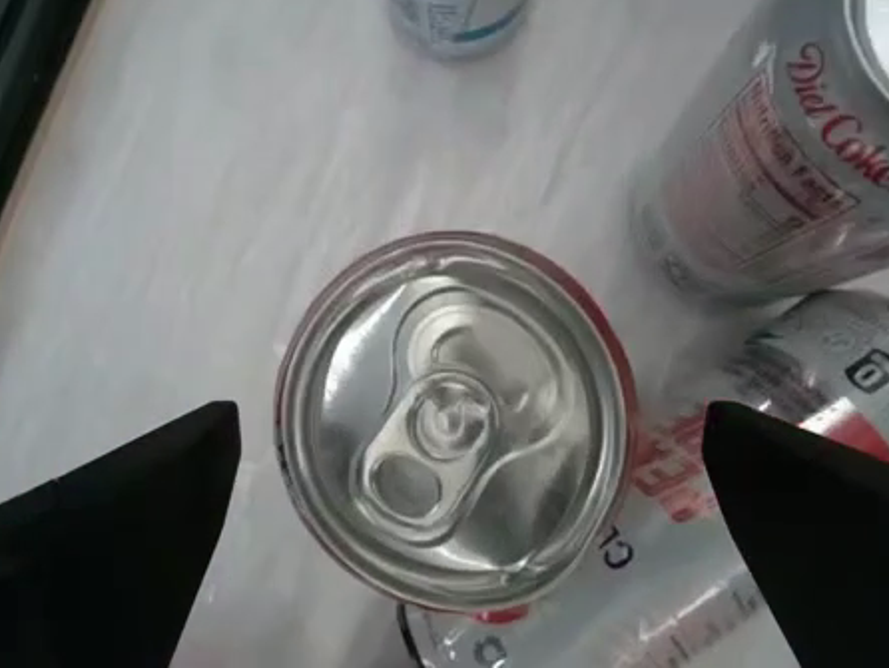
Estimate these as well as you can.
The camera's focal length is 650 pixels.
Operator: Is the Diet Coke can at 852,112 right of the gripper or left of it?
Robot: With respect to the fingers, the Diet Coke can at 852,112 is located on the right.
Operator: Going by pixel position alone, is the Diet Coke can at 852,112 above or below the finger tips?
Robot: The Diet Coke can at 852,112 appears above the finger tips in the image.
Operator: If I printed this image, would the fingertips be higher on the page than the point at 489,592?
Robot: Yes.
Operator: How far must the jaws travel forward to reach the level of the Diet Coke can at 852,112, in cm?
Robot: Moving straight along its axis, the tool tip reaches the level of the Diet Coke can at 852,112 after 1.3 centimetres.
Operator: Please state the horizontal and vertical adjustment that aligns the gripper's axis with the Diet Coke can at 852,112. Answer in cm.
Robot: The alignment correction needed for the Diet Coke can at 852,112 in the end effector's frame is 6.3 centimetres to the right and 5.1 centimetres up.
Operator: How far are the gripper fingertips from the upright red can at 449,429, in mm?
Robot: Distance from the claw tips to the upright red can at 449,429 is estimated at 10 millimetres.
